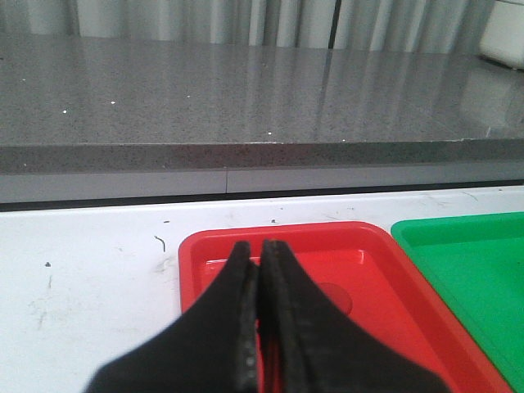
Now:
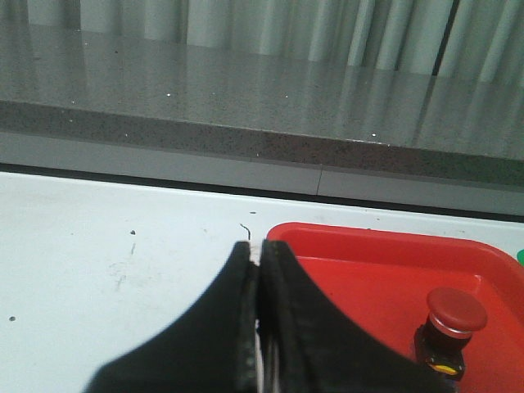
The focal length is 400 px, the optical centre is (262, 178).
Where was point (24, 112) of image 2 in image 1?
out of view
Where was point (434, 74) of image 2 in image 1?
[330, 47]
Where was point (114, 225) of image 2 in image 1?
[27, 260]
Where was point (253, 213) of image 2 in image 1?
[167, 222]
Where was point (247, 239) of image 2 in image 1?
[163, 251]
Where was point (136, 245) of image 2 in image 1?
[52, 277]
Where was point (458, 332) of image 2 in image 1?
hidden
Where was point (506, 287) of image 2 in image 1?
[381, 259]
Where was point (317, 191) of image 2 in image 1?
[226, 190]
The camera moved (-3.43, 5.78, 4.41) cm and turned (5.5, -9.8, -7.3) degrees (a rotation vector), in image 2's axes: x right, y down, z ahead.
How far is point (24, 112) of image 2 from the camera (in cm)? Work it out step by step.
Match in image 1: out of view, so can't triangulate
Depth ~ 50.3 cm
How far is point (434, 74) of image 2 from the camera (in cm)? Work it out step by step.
Match in image 1: (330, 47)
Lens distortion: small
Corrected for the turn = (330, 47) rotated by (-5.5, 9.8, 7.3) degrees = (415, 97)
Parallax in y = 97 - 74 = 23 px
Pixels from centre = 97 - 178 = -81 px
Depth = (focal length * move down - pixels from centre * move ahead) / parallax = (400 * 5.78 - (-81) * 4.41) / 23 = (2312 - (-357.21)) / 23 = 2669.21 / 23 = 116.1 cm
